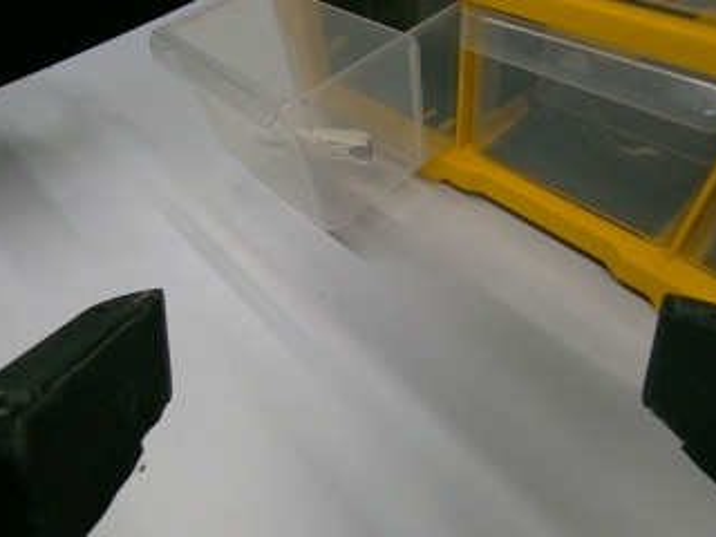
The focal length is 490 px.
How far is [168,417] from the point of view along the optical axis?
0.223 metres

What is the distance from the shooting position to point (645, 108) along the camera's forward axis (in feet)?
0.578

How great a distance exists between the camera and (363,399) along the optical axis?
0.217 metres

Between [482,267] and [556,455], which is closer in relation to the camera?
[556,455]

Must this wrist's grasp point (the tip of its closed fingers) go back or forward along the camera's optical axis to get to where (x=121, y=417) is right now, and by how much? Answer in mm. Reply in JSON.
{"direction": "back", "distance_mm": 40}

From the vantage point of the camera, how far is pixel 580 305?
23.3 cm

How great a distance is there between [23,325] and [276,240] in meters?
0.148

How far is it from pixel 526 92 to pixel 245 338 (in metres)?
0.182

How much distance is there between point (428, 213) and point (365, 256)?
0.047 metres

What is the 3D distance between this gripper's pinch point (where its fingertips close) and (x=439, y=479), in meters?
0.112

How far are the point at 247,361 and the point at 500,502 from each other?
128 mm

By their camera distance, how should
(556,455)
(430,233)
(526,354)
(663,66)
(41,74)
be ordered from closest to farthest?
(663,66)
(556,455)
(526,354)
(430,233)
(41,74)

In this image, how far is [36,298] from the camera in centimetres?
28.1

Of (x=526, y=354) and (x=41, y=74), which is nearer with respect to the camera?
(x=526, y=354)

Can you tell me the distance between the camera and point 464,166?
0.900 ft

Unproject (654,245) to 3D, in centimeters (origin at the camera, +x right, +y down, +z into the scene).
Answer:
(13.6, -1.1, 22.2)

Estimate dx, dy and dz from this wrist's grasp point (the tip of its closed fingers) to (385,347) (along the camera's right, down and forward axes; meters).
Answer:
(0.005, 0.029, 0.119)

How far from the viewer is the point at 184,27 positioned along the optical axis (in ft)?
0.849

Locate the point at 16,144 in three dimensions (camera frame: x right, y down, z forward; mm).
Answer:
(-276, -101, 389)

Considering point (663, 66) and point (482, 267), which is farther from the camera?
point (482, 267)

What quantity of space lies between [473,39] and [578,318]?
5.41 inches

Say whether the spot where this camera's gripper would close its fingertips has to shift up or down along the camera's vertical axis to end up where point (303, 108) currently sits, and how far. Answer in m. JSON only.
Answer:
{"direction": "up", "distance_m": 0.073}

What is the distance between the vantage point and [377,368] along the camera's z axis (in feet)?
0.739

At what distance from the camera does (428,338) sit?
231 mm

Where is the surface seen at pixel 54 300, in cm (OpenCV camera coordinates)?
(-17.4, 1.9, 27.7)

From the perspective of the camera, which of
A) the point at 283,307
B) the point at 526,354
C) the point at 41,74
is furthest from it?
the point at 41,74

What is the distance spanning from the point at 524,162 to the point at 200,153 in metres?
0.223
